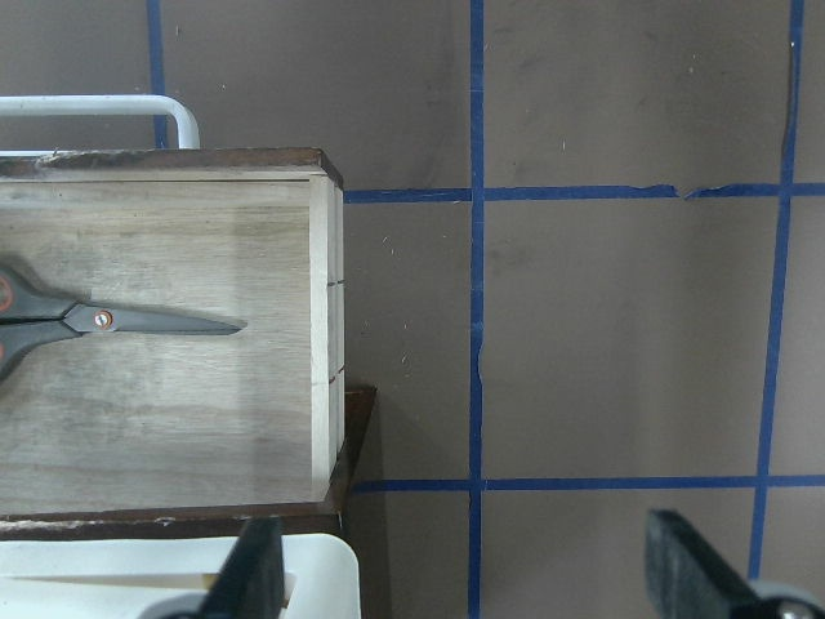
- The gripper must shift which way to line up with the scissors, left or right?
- Left
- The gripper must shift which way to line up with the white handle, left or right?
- Left
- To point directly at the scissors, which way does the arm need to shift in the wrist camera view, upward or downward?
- Up
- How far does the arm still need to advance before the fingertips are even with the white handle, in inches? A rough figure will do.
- 7 inches
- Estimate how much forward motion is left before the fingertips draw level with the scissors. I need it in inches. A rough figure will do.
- 8 inches
